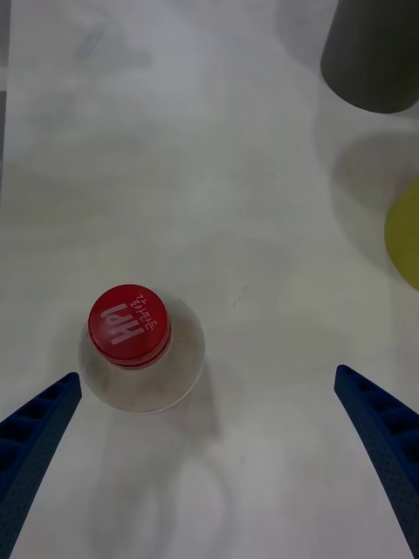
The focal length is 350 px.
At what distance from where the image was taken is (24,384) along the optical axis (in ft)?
0.990

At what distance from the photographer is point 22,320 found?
1.054 ft

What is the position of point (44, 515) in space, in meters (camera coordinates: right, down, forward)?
(-0.129, 0.187, 0.271)

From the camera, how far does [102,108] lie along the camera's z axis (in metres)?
0.427

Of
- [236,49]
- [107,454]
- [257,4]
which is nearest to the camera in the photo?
[107,454]

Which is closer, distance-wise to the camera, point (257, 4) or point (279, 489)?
point (279, 489)

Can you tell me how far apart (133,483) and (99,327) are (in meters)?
0.227

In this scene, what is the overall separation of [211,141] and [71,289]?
24.7 cm

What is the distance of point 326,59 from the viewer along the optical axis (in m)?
0.466

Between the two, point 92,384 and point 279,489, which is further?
point 279,489

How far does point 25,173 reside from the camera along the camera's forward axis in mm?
379

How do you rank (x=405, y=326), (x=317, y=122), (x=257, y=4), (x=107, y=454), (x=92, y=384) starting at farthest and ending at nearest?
1. (x=257, y=4)
2. (x=317, y=122)
3. (x=405, y=326)
4. (x=107, y=454)
5. (x=92, y=384)

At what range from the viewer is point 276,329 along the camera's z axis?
1.138ft

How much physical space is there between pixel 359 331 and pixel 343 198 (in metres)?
0.162

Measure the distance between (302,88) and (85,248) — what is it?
368mm

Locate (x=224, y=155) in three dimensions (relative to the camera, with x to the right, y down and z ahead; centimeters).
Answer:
(2.3, -15.5, 42.0)

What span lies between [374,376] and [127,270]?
26.9 centimetres

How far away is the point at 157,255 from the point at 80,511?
9.36 inches

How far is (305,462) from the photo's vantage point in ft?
1.008

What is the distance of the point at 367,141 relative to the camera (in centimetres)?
44.5

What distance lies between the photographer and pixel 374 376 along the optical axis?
0.339 m

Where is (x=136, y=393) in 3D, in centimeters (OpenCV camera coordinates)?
(-3.3, 5.3, 16.5)

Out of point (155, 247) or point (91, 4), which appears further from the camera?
point (91, 4)
